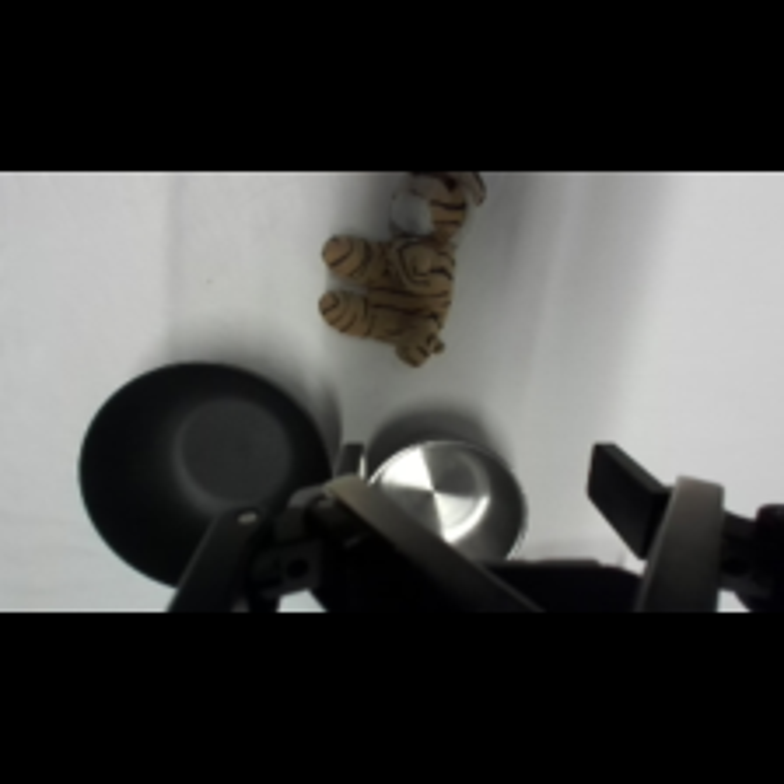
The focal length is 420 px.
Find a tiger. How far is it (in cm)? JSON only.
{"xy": [393, 281], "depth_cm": 30.1}
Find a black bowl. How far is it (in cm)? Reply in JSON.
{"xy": [194, 460], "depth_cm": 35.5}
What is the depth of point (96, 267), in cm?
32.1
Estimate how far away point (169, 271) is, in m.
0.325
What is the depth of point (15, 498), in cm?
35.9
